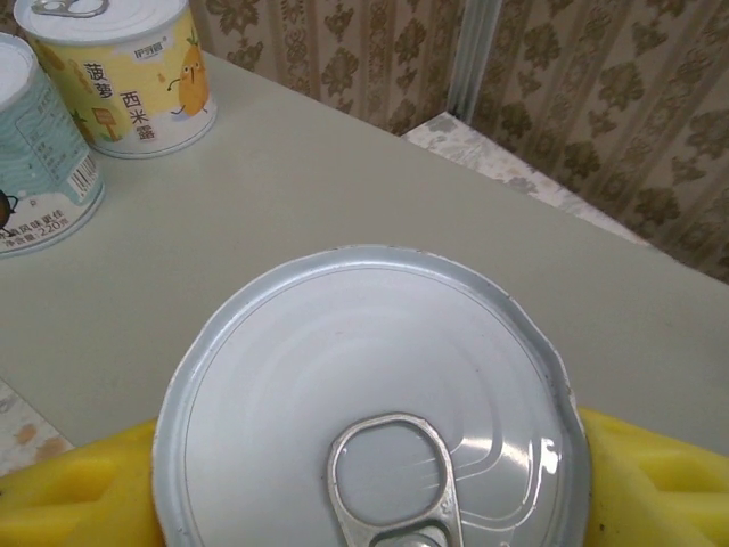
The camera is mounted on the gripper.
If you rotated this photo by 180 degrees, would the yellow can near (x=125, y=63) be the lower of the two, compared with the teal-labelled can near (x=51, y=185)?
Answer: Yes
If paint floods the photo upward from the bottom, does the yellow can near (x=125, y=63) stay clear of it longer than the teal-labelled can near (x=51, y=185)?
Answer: Yes
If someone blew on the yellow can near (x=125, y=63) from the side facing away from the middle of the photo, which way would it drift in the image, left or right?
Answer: Right
